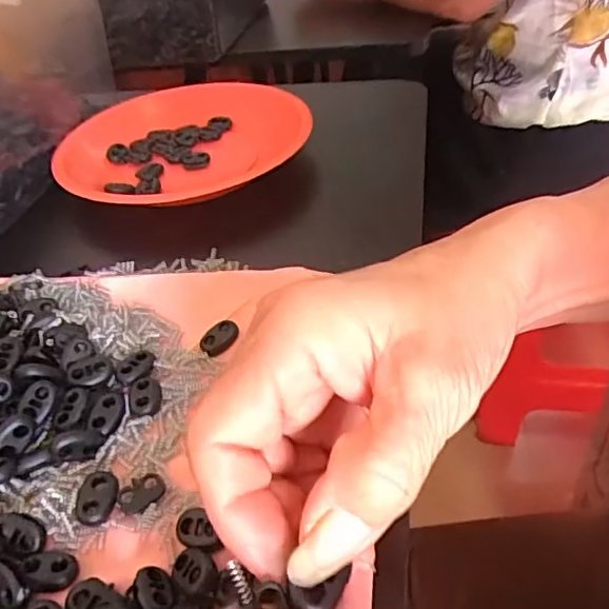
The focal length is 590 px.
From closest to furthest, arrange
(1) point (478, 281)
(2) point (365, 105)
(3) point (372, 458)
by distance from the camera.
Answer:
(3) point (372, 458), (1) point (478, 281), (2) point (365, 105)

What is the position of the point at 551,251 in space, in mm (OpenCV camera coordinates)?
(86, -19, 207)

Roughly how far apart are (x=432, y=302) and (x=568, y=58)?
0.639 meters

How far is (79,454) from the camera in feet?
0.838

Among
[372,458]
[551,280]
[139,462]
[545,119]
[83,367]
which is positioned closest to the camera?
[372,458]

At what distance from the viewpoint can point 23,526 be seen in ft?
0.751

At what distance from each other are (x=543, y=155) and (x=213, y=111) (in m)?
0.449

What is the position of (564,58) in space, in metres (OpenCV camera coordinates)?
(0.302, -0.286, 0.689)

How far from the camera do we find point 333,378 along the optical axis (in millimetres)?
164

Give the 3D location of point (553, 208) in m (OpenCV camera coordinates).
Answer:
(0.091, -0.035, 0.217)

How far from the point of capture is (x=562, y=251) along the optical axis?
213 millimetres

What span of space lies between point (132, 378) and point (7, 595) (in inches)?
4.10

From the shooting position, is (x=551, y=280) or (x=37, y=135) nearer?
(x=551, y=280)

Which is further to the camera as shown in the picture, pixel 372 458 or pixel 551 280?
pixel 551 280

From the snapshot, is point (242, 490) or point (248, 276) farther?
point (248, 276)

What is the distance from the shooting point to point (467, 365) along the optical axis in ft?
0.528

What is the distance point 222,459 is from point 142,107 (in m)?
0.417

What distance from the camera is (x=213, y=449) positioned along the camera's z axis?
15.4cm

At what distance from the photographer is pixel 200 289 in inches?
13.25

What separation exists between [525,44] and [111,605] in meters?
0.745

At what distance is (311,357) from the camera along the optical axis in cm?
15.9

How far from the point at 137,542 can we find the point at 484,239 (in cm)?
17.0

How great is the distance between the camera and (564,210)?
21.8cm
